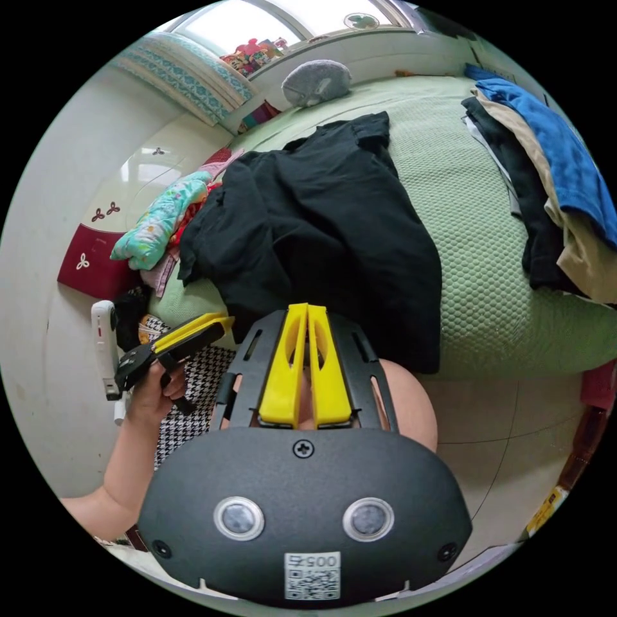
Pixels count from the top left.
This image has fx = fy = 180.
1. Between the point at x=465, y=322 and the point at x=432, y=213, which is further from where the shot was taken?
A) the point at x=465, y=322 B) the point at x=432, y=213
B
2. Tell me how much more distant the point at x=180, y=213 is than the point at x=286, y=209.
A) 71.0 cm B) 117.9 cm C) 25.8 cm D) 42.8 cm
C
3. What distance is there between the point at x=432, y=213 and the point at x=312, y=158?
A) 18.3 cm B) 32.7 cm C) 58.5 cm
B
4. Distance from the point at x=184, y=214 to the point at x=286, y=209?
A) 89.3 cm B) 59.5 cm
B
